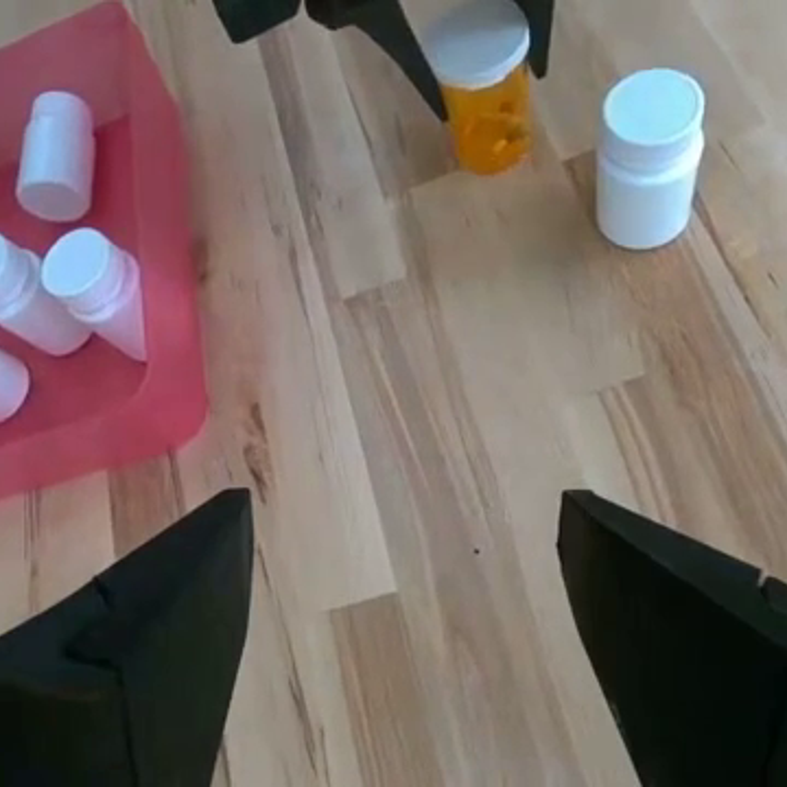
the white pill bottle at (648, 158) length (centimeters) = 7.6
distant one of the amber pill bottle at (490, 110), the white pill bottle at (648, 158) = amber pill bottle
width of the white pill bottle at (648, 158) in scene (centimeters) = 3.9
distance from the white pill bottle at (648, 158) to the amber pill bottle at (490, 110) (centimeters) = 7.8
